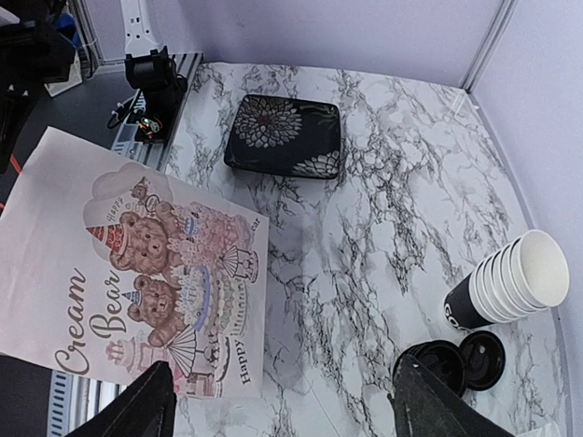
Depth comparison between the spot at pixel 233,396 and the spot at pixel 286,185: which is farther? It would be the spot at pixel 286,185.
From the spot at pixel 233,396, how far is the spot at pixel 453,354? roughly 27.2 cm
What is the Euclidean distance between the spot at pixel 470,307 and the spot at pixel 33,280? I'd say 46.1 cm.
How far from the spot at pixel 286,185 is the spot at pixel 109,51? Roughly 62.2 cm.
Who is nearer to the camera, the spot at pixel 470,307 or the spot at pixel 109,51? The spot at pixel 470,307 is closer to the camera.
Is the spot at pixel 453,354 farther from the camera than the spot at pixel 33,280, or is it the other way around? It would be the spot at pixel 453,354.
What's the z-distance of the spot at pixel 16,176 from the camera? Looks like 49.3 cm.
